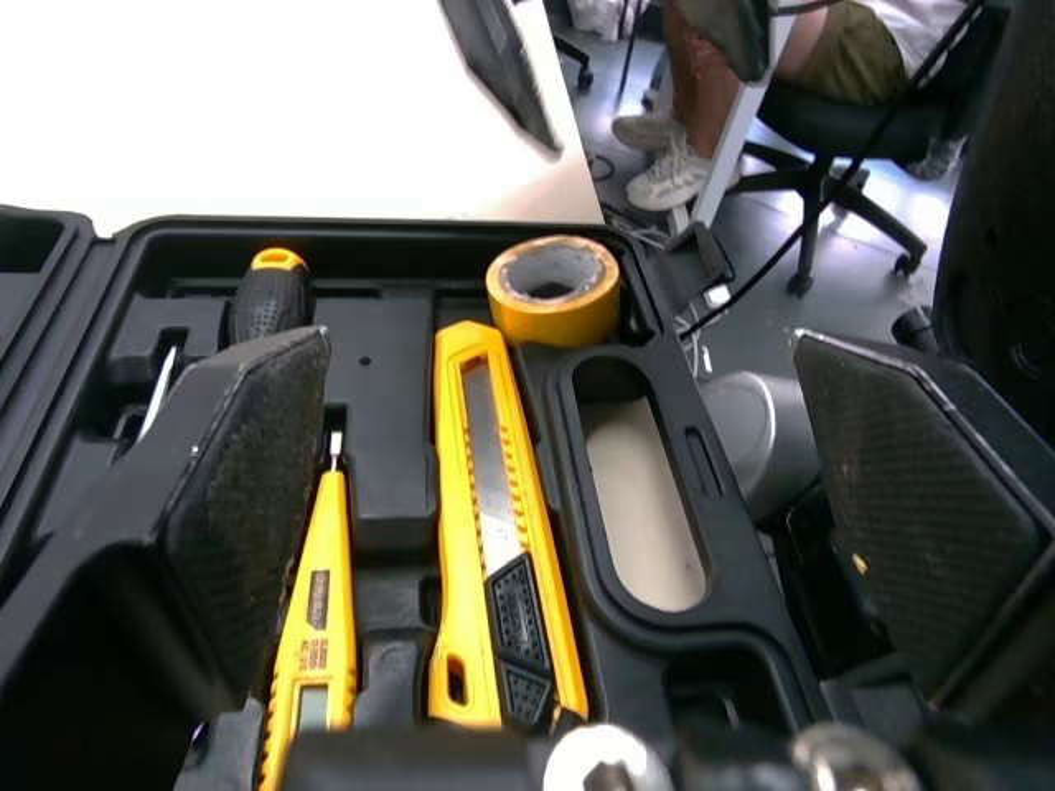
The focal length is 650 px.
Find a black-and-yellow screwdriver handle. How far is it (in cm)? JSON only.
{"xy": [272, 300], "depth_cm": 21.0}
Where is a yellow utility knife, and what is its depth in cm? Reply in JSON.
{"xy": [503, 671], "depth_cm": 14.9}
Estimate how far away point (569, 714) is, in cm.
14.4
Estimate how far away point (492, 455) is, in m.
0.19
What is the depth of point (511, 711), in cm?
14.4
